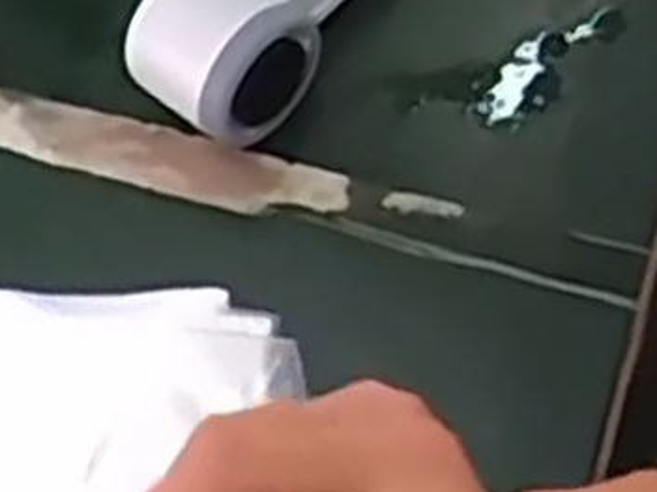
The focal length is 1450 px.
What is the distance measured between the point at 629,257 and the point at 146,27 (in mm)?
200

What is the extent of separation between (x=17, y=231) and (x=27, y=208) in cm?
1.0

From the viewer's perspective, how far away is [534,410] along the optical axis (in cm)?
53.3

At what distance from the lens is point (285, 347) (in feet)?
1.53

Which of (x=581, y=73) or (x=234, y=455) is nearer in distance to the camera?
(x=234, y=455)

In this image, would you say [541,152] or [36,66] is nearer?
[541,152]

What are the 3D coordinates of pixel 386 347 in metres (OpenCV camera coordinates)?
(0.021, 0.037, 0.537)

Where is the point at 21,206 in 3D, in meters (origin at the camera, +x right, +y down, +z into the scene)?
(-0.121, -0.015, 0.564)

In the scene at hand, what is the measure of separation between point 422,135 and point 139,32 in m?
0.12

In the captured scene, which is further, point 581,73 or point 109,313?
point 581,73

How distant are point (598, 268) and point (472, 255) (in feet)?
0.15

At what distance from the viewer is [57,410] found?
1.515 feet

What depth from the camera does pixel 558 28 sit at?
0.59 metres

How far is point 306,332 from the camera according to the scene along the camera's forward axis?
1.770 ft

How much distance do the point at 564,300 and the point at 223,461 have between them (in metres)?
0.24

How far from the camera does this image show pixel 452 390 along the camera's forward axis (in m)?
0.54

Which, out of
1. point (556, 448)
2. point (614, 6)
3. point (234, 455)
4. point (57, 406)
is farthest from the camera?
point (614, 6)

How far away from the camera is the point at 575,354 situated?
53.2 centimetres

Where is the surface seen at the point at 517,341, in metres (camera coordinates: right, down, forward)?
(0.068, 0.034, 0.535)

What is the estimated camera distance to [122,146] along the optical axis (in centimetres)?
57.2

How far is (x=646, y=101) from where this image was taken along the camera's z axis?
571mm

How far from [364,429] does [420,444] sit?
0.01 meters

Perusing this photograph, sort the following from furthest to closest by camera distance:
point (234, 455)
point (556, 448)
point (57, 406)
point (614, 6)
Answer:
point (614, 6) → point (556, 448) → point (57, 406) → point (234, 455)
